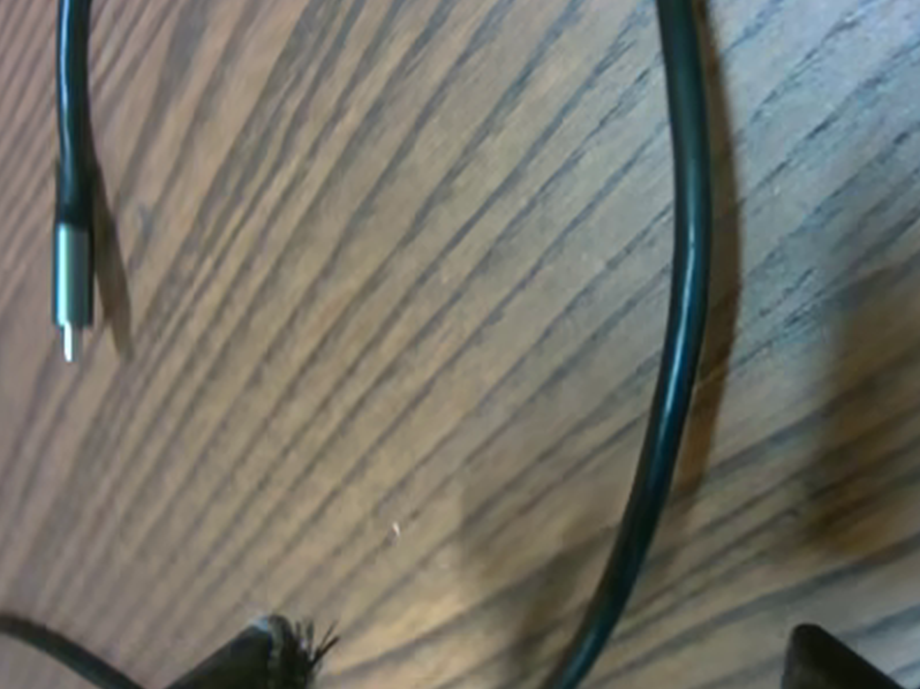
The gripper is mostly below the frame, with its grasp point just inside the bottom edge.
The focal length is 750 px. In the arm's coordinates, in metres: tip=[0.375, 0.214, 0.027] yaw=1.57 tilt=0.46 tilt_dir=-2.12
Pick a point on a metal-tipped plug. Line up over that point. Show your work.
Metal-tipped plug: at (72, 238)
Spot straight below the gripper: (633, 557)
Error right in the image ≈ -0.128 m
Error up in the image ≈ 0.052 m
Image right, in the arm's axes = (cos(yaw), sin(yaw)) = (cos(1.57), sin(1.57)) = (0.001, 1.000)
Image up, in the arm's axes = (-sin(yaw), cos(yaw)) = (-1.000, 0.001)
Move = error right × image right + error up × image up = -0.128 × (0.001, 1.000) + 0.052 × (-1.000, 0.001) = (-0.052, -0.128) m
Target = tip + move = (0.375, 0.214) + (-0.052, -0.128) = (0.323, 0.086) m
Length of the move = √((-0.052)² + (-0.128)²) = 0.138 m
Lined up before the move (within 0.02 m)? 0.138 ≥ 0.02, so no
